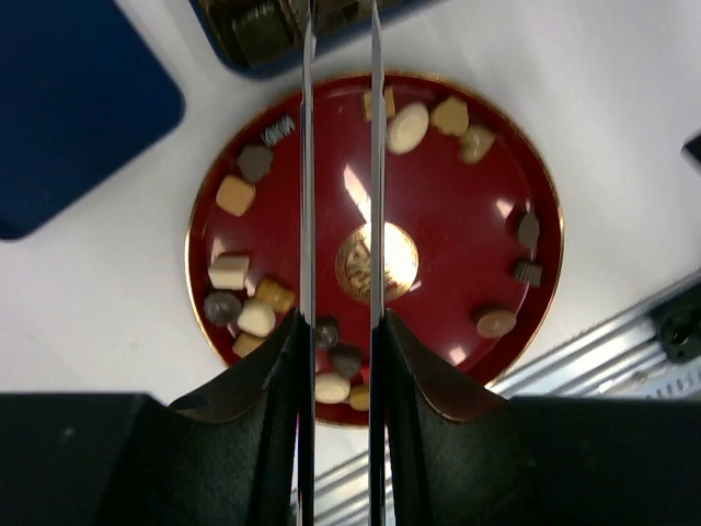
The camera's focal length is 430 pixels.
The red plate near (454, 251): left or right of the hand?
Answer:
right
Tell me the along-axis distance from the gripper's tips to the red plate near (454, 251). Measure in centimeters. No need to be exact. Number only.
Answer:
16
